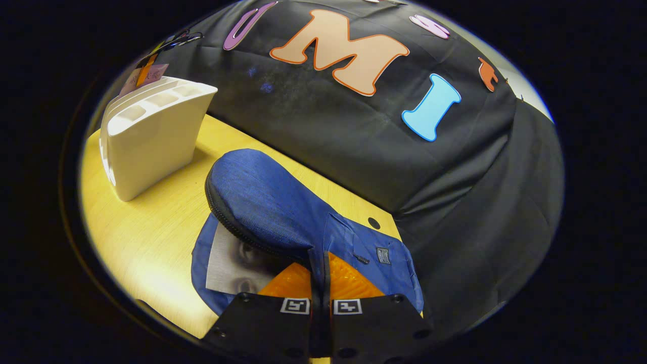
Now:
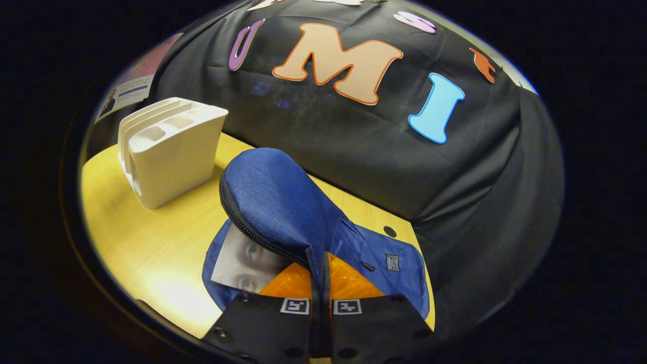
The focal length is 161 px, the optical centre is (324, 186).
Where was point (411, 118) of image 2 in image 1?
[405, 114]
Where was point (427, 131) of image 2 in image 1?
[418, 128]
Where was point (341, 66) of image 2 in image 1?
[344, 54]
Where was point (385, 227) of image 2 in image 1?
[369, 219]
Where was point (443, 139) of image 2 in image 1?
[432, 138]
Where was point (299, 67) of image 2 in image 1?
[300, 51]
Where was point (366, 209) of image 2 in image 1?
[350, 199]
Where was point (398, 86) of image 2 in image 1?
[398, 81]
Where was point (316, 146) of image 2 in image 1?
[304, 132]
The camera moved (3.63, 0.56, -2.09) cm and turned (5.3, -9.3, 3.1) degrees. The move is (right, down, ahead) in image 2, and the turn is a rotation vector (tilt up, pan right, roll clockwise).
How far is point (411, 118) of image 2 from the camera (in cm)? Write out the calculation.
Same point in image 1: (405, 114)
Lens distortion: too large to triangulate
Estimated depth ≈ 45.0 cm
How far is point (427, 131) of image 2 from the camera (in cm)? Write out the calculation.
Same point in image 1: (418, 128)
Lens distortion: too large to triangulate
Estimated depth ≈ 45.8 cm
